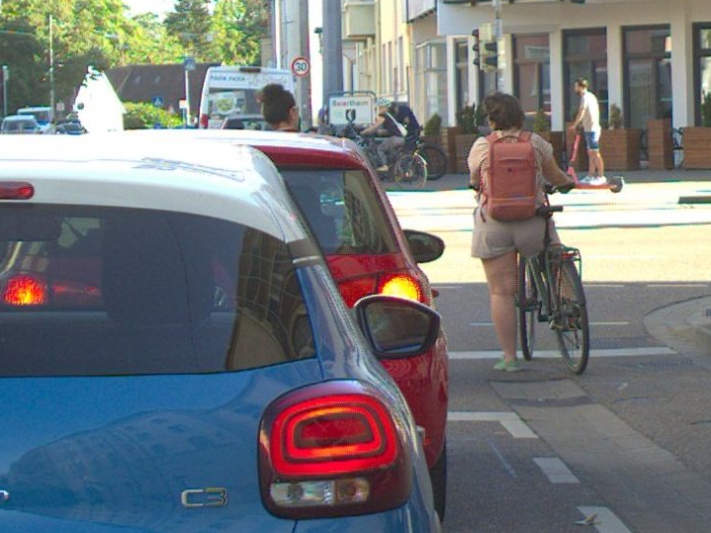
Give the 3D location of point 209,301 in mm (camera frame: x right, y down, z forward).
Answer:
(-255, 60, 5942)

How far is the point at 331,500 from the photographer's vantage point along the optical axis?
5.72 m

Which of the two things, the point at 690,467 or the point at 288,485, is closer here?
the point at 288,485

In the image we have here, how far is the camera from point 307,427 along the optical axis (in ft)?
19.0

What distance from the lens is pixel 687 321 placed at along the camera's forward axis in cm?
2417

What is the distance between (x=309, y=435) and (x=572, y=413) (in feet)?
40.0

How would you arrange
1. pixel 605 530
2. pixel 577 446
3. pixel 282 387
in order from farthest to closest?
1. pixel 577 446
2. pixel 605 530
3. pixel 282 387

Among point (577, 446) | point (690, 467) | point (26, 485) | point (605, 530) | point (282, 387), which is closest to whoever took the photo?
point (26, 485)

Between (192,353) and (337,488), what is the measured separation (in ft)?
1.12

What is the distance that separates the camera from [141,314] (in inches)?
228

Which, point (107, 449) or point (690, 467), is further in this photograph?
point (690, 467)

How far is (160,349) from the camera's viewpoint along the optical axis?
5.84 metres

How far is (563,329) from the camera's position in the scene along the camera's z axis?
21375 mm

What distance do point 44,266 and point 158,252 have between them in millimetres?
255

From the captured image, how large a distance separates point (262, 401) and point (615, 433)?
1129 cm

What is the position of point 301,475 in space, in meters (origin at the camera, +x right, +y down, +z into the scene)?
(-0.09, 0.35, 5.68)

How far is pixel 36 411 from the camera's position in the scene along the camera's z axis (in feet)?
18.6

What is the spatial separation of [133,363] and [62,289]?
20cm

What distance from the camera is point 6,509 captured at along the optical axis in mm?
5617

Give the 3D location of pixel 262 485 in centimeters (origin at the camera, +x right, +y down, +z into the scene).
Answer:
(-15, 36, 570)

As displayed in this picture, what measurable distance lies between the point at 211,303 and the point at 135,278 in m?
0.14

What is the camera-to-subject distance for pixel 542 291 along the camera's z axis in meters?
20.4

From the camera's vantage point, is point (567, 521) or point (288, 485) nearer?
point (288, 485)
